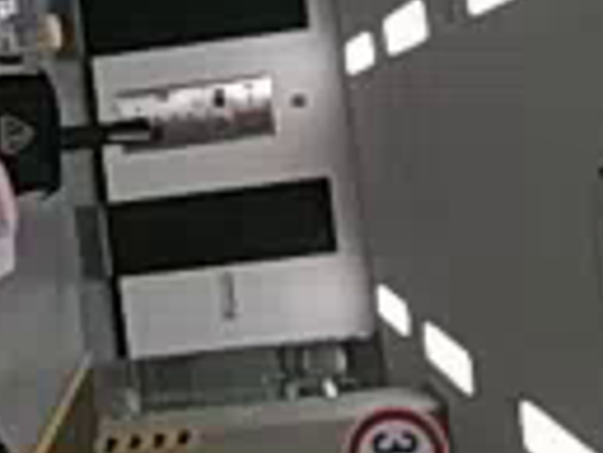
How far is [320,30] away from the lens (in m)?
6.776

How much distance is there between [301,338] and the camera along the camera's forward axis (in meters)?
7.056

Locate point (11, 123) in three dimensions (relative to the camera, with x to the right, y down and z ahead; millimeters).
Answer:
(-521, -184, 1761)

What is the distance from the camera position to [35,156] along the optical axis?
1.812 m

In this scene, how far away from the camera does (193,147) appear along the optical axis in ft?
22.190

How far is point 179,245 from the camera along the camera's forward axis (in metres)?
6.852

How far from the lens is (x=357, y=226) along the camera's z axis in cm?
700.1

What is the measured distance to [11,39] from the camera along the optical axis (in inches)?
74.05

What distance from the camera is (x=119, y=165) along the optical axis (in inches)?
264.51

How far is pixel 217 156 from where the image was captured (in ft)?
22.317
